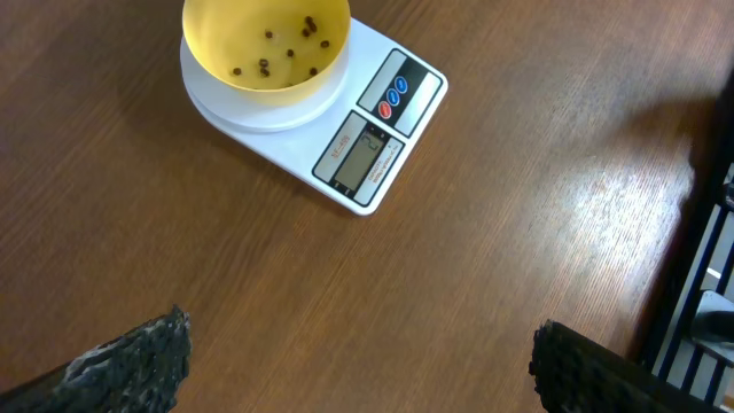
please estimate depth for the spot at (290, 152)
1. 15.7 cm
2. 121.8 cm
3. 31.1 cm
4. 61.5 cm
3
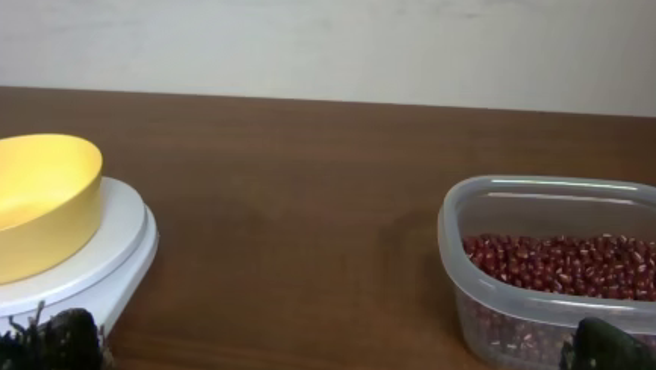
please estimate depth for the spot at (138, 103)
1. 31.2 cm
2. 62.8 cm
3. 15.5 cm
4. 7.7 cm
2
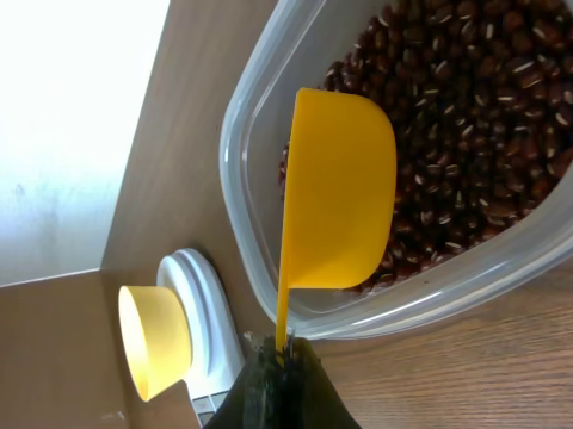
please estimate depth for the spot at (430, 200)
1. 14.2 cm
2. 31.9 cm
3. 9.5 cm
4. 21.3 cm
1
